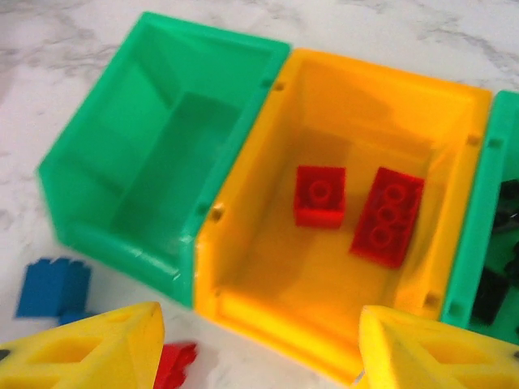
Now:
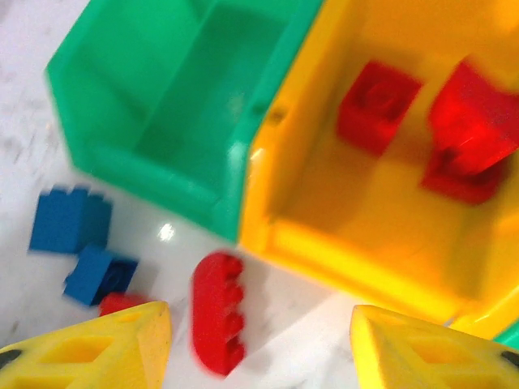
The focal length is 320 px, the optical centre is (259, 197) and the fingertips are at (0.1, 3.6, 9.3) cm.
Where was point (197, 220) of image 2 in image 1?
[161, 288]
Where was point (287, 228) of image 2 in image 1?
[231, 299]
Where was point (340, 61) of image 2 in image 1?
[280, 153]
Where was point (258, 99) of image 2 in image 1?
[202, 200]
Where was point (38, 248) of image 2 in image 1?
[24, 313]
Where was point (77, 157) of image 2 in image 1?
[61, 233]
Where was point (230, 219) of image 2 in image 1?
[186, 290]
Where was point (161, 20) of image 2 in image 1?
[135, 116]
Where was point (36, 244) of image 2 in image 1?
[23, 309]
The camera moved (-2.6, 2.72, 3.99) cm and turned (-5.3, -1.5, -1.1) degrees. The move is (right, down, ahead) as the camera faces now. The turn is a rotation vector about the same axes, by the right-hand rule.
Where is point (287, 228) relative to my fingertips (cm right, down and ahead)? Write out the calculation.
In image 1: (231, 299)
Lens distortion: small
With the camera's turn undone = (231, 299) rotated by (5.3, 1.5, 1.1) degrees = (238, 267)
Shift in x = 238 - 287 = -49 px
Pixels from centre = 238 - 259 = -21 px
Depth = (focal length * move right - pixels from centre * move ahead) / shift = (320 * (-2.6) - (-21) * 3.99) / (-49) = (-832 - (-83.79)) / (-49) = -748.21 / (-49) = 15.3 cm
Right of the camera = (x - centre x) * depth / focal length = (287 - 259) * 15.3 / 320 = 1.3 cm
Down from the camera = (y - centre y) * depth / focal length = (228 - 197) * 15.3 / 320 = 1.5 cm
Offset = (right, down, depth) - fingertips = (1.3, 1.5, 15.3) - (0.1, 3.6, 9.3) = (1.2, -2.1, 6.0) cm
Would closing now pinch that exact spot? no
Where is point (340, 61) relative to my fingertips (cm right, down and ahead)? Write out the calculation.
In image 1: (280, 153)
Lens distortion: small
With the camera's turn undone = (280, 153) rotated by (5.3, 1.5, 1.1) degrees = (290, 123)
Shift in y = 123 - 61 = 62 px
Pixels from centre = 123 - 197 = -74 px
Depth = (focal length * move down - pixels from centre * move ahead) / shift = (320 * 2.72 - (-74) * 3.99) / 62 = (870.4 - (-295.26)) / 62 = 1165.66 / 62 = 18.8 cm
Right of the camera = (x - centre x) * depth / focal length = (340 - 259) * 18.8 / 320 = 4.8 cm
Down from the camera = (y - centre y) * depth / focal length = (61 - 197) * 18.8 / 320 = -8.0 cm
Offset = (right, down, depth) - fingertips = (4.8, -8.0, 18.8) - (0.1, 3.6, 9.3) = (4.7, -11.6, 9.5) cm
Would closing now pinch that exact spot? no
